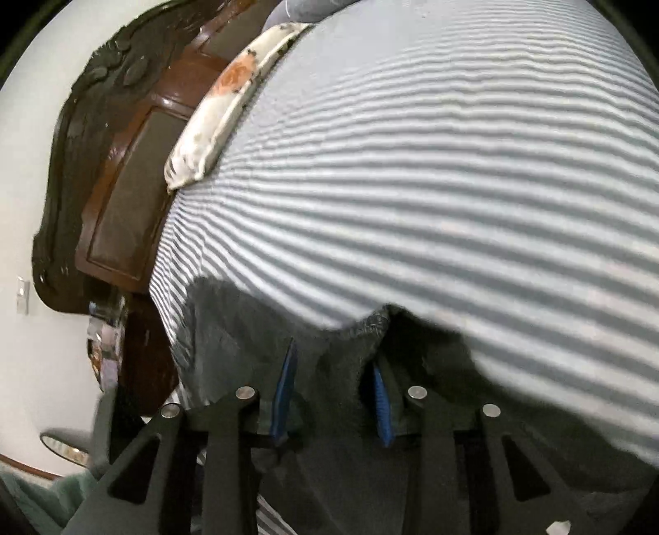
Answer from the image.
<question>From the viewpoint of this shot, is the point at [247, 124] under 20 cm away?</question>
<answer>No.</answer>
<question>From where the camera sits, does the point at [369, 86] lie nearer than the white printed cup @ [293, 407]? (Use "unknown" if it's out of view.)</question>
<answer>unknown</answer>
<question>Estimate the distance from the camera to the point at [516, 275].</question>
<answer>10.3 cm.</answer>
